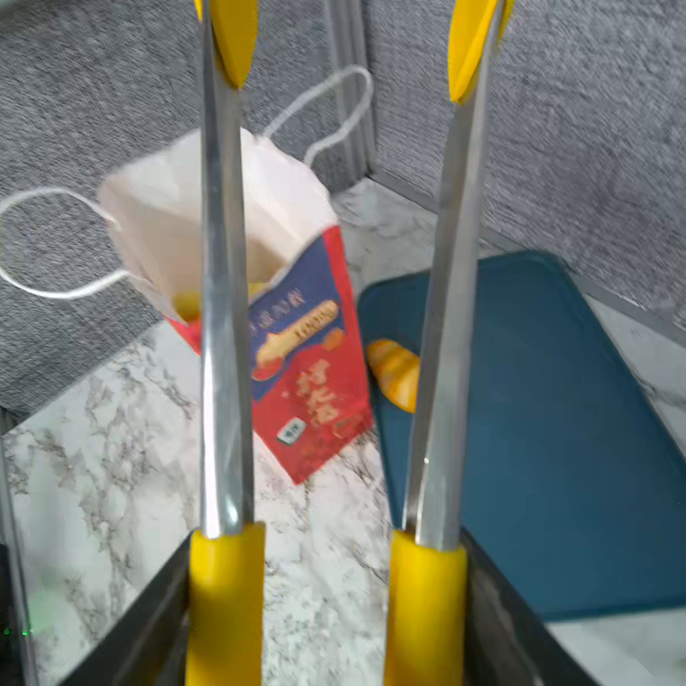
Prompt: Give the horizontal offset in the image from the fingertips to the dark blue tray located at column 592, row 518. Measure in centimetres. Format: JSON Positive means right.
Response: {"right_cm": 23.5}

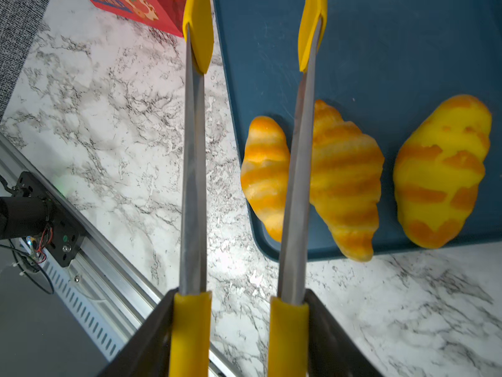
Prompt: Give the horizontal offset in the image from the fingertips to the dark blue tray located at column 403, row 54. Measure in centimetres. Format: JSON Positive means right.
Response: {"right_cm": 16.9}

